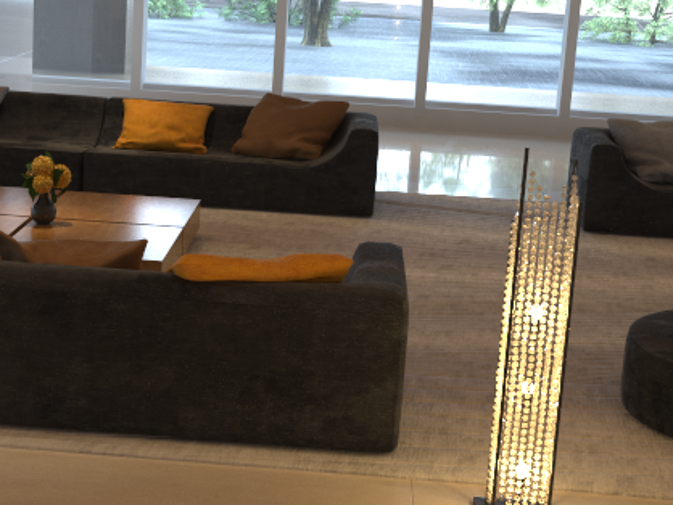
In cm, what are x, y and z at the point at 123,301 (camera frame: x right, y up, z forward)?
(-73, -17, 485)

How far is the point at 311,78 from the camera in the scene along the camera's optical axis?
13933 millimetres

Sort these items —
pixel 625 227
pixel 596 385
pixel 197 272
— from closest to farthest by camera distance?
pixel 197 272
pixel 596 385
pixel 625 227

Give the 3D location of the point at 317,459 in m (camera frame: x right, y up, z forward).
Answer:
(-0.07, -0.71, 4.90)

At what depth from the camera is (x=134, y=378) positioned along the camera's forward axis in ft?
16.1

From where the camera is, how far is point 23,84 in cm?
1225

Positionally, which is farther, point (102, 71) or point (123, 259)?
point (102, 71)

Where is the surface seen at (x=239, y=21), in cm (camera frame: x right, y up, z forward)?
(-95, 224, 1383)

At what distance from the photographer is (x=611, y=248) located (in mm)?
8720

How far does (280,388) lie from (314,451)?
26cm

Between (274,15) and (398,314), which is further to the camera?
(274,15)

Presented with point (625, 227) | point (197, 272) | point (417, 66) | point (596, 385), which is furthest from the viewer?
point (417, 66)

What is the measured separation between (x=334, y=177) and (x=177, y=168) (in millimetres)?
998

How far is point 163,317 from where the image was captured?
191 inches

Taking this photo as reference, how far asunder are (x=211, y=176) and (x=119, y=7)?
527cm

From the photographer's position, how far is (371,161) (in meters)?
9.05

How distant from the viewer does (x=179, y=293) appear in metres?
4.85

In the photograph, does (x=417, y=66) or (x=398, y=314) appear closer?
(x=398, y=314)

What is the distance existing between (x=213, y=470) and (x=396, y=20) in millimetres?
9560

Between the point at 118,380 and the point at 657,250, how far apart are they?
4738 millimetres

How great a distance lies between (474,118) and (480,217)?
4484mm

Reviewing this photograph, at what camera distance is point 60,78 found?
1391cm

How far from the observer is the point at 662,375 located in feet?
17.5
